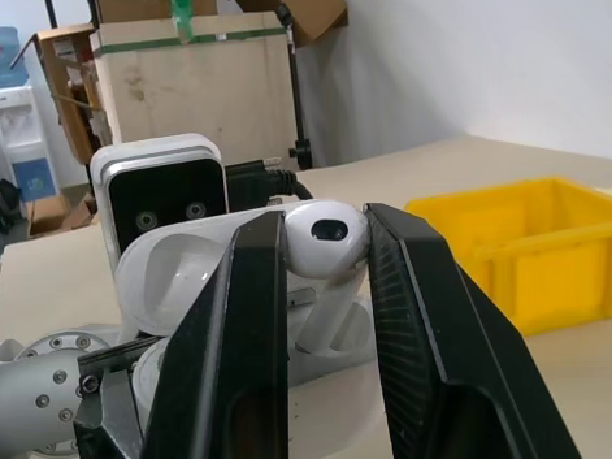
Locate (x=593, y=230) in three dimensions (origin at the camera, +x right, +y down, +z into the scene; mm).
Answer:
(202, 1, 360)

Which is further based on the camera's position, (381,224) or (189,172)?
(189,172)

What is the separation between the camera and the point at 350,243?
94 millimetres

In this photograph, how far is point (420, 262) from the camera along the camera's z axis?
75 millimetres

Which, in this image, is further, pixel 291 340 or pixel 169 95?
pixel 169 95

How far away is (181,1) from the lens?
3.139 ft

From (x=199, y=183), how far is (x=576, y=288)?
0.31 meters

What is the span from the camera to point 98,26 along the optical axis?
949 millimetres

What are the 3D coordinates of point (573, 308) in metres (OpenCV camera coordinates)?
(0.199, 0.059, 0.384)

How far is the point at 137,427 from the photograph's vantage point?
127 mm

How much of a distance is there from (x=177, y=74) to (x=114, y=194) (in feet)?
2.88

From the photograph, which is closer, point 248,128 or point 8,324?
point 8,324

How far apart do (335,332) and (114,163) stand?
11.7cm

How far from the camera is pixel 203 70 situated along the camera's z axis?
3.306 feet

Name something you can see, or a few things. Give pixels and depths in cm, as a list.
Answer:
- earbud (321, 239): 9.5 cm

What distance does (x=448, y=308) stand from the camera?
6.8cm

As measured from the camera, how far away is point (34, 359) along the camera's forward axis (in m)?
0.24
